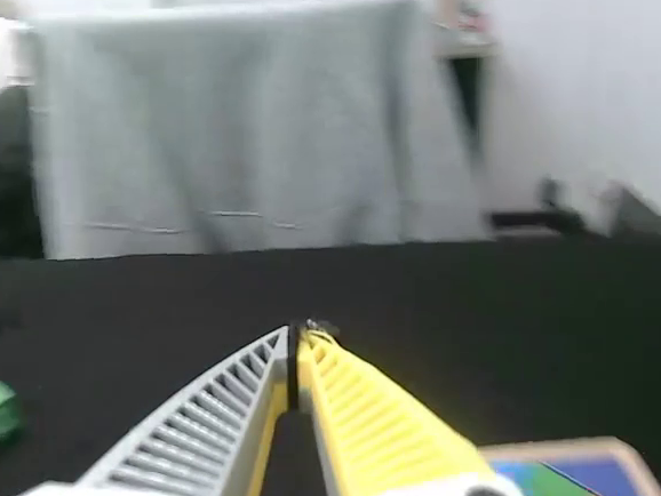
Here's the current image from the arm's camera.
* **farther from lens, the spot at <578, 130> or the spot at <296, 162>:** The spot at <578, 130>.
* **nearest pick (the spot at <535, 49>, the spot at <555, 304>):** The spot at <555, 304>.
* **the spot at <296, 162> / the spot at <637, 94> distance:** 97.2 cm.
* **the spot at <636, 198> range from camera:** 123.1 cm.
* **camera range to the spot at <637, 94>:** 120.0 cm.
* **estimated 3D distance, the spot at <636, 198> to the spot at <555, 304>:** 95.4 cm.
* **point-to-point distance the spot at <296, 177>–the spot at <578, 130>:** 107.7 cm.
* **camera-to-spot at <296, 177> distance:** 62.7 cm.
